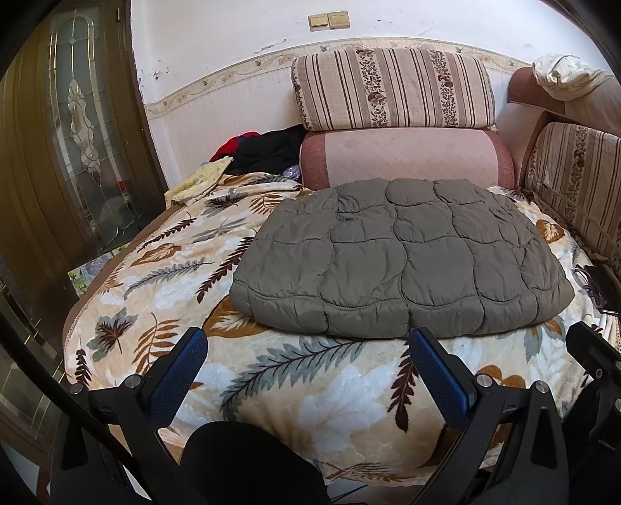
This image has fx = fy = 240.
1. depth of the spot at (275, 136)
Around 899 mm.
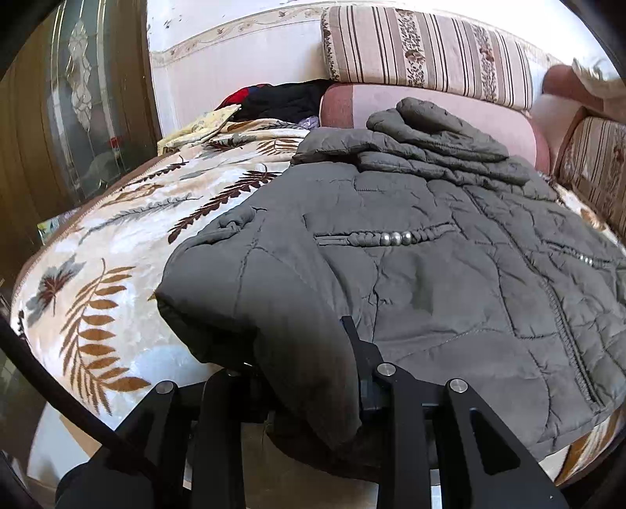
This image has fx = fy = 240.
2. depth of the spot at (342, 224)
Around 197 mm.
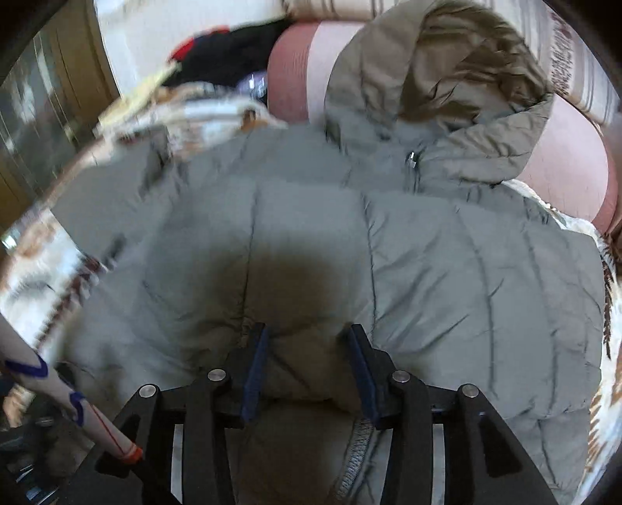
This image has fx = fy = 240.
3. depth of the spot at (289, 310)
Around 125 mm.
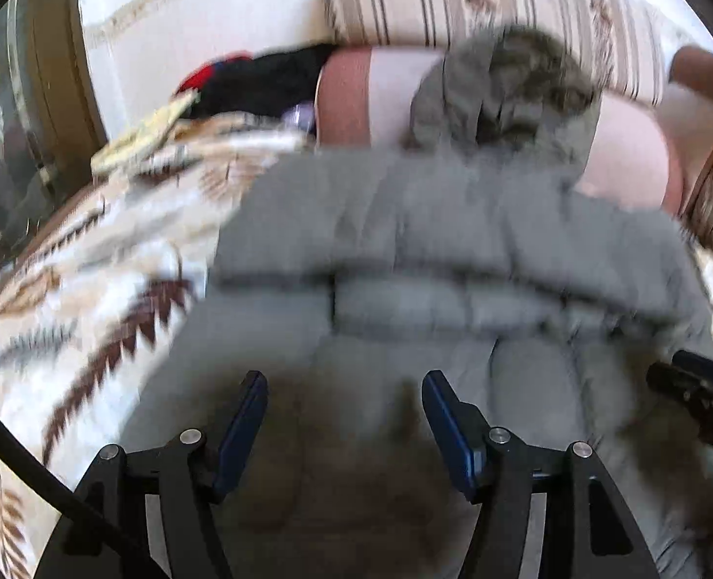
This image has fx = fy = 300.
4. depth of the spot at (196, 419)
Around 123 mm.
